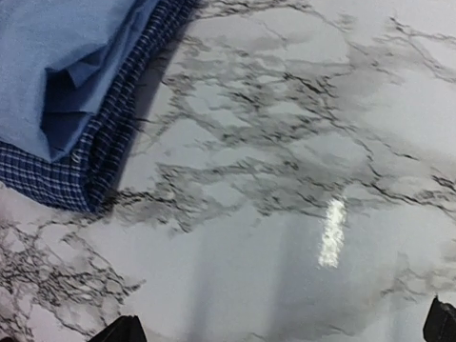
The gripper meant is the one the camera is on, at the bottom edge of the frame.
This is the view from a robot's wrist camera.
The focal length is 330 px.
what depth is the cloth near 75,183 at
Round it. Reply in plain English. The picture puts the cloth near 75,183 at a depth of 15 centimetres.
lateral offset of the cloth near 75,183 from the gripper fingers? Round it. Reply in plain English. I need to move sideways to line up with the cloth near 75,183, and the move is 11 centimetres to the left.
